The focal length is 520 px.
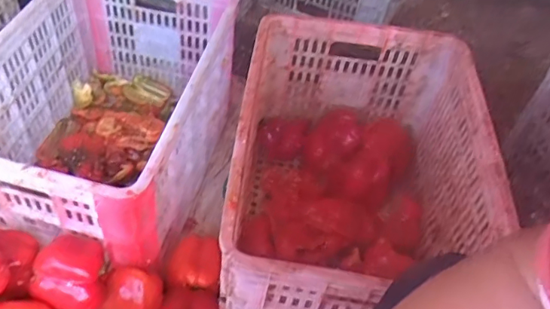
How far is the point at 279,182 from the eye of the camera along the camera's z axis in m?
1.02

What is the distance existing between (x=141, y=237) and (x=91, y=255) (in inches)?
2.83

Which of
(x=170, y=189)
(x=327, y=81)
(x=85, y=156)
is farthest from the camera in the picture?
(x=327, y=81)

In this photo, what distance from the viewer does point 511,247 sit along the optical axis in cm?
36.1

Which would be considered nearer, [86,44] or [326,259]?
[326,259]

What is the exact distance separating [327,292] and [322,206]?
1.108 ft

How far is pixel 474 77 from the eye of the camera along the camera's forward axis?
83.9 centimetres

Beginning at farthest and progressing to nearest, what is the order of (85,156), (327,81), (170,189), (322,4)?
1. (322,4)
2. (327,81)
3. (85,156)
4. (170,189)

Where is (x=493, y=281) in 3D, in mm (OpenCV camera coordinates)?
(135, 79, 347)

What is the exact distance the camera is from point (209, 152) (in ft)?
3.40

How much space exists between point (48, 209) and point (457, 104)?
2.189ft

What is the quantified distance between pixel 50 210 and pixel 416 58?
680mm

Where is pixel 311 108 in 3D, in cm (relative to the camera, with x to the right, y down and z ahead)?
(7.3, -9.5, 107.9)

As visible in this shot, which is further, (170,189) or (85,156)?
(85,156)

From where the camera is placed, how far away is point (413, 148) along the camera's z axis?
3.707 ft

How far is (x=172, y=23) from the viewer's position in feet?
3.31

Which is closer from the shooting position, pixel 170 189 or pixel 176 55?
pixel 170 189

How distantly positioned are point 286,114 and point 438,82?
0.30 metres

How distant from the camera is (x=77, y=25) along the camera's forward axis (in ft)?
3.34

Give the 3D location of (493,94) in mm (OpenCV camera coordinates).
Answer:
(523, -147, 1316)

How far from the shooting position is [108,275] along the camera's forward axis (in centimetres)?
74.7

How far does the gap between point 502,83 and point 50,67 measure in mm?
1064

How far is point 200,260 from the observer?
82.0cm
